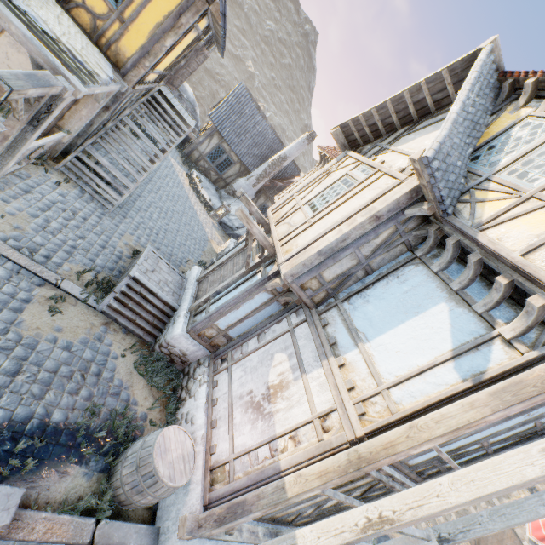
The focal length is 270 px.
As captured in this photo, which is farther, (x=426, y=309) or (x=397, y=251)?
(x=397, y=251)

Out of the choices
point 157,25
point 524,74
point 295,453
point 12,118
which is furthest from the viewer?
point 157,25

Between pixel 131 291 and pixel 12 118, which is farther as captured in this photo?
pixel 131 291

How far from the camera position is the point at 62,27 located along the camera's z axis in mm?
5641

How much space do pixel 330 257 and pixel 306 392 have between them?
2.56 m

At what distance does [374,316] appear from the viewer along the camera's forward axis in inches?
199

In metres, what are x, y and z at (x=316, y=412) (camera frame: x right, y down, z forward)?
(0.73, 2.32, 4.52)

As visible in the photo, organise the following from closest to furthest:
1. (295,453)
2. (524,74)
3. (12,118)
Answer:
(295,453), (12,118), (524,74)

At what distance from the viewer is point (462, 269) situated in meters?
4.59

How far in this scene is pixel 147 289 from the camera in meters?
7.06

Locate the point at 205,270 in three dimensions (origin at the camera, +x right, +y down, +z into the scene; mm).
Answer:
(-2225, -71, 9070)

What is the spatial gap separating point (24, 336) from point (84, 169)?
564 centimetres

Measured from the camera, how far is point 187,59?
440 inches

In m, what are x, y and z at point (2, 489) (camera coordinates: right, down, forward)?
(-3.26, 2.62, 3.29)

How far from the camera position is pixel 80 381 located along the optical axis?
5098 millimetres

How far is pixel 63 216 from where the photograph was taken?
22.9 ft

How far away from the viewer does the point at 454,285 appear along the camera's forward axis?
14.4 feet

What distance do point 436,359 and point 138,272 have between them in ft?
22.0

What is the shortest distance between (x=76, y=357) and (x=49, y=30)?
6206 mm

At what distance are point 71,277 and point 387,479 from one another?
24.4 ft

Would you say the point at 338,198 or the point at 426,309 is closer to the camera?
the point at 426,309

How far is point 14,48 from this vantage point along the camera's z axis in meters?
6.75

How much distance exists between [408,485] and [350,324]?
2.84 m
